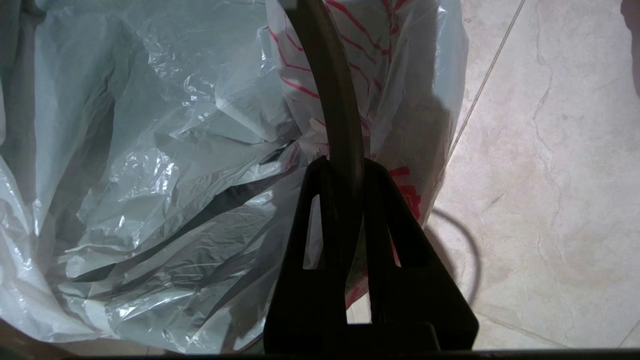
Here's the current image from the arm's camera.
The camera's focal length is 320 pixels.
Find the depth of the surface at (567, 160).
The surface at (567, 160) has a depth from the camera of 34.9 centimetres.
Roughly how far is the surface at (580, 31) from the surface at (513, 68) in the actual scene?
Between the surface at (580, 31) and the surface at (513, 68), the distance is 6.8 centimetres.
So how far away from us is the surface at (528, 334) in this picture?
The surface at (528, 334) sits 41.4 centimetres from the camera.
